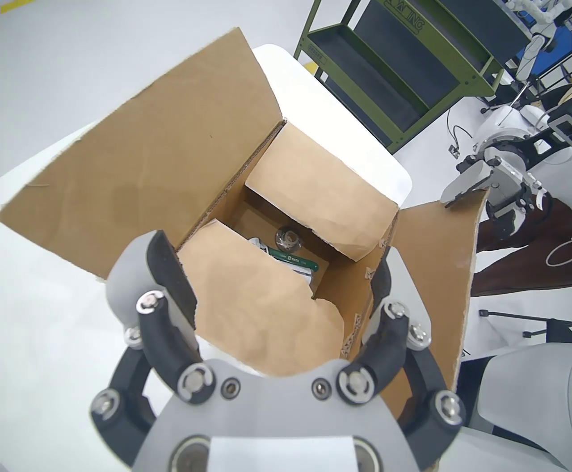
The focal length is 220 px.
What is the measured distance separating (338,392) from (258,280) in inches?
8.44

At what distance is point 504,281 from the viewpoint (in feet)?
2.546

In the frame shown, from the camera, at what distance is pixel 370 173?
0.577 meters

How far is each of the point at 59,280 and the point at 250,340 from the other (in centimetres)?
34.9

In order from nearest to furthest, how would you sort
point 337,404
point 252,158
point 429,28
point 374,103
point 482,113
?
point 337,404 → point 252,158 → point 429,28 → point 374,103 → point 482,113

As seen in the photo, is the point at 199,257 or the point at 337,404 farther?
the point at 199,257

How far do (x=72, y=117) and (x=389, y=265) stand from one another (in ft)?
5.171

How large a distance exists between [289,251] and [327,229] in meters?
0.114

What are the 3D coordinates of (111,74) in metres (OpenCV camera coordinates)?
(-0.971, -0.967, 1.157)

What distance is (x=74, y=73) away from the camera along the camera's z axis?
1.094m

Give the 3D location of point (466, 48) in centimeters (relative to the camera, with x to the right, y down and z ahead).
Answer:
(77.5, -78.3, 76.9)

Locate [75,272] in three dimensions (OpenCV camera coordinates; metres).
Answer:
(-0.342, 0.057, 0.343)

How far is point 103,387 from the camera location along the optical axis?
31.0 cm

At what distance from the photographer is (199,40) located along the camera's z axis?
1435 millimetres

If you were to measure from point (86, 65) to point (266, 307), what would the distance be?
5.919 feet

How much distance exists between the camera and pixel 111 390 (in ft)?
0.210

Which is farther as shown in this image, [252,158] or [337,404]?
[252,158]

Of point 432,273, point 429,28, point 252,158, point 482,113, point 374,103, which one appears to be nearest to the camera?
point 432,273

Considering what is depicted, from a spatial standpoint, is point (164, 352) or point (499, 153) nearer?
point (164, 352)

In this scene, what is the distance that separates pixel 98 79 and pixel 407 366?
5.846 feet

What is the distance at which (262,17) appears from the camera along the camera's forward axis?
173.9 centimetres

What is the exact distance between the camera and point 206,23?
1520mm

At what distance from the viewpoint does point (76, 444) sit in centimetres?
27.4
